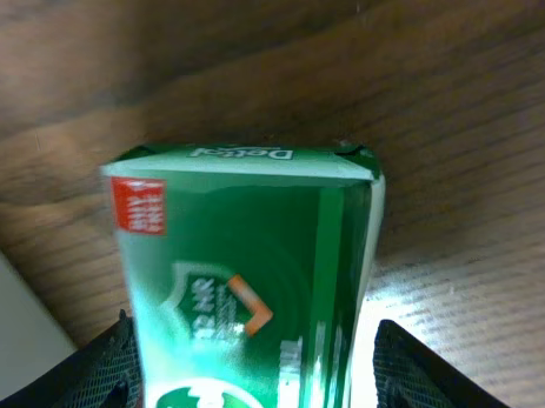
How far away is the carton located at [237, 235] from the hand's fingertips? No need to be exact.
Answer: 4 centimeters.
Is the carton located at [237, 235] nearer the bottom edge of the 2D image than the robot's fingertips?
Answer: No.
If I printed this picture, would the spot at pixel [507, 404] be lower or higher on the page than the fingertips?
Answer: Lower.
